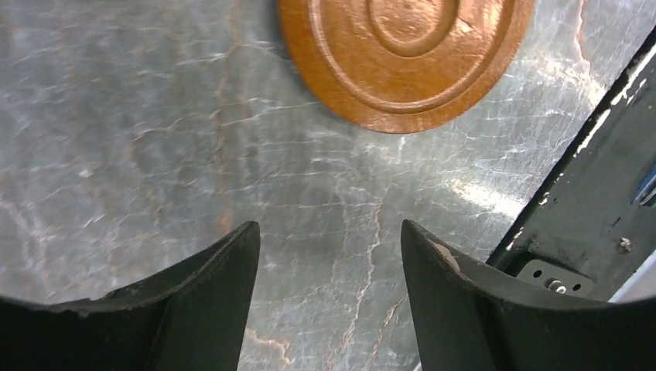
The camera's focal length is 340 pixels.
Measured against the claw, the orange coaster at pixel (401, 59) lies right.
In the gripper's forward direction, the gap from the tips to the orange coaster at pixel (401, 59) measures 5.5 centimetres.
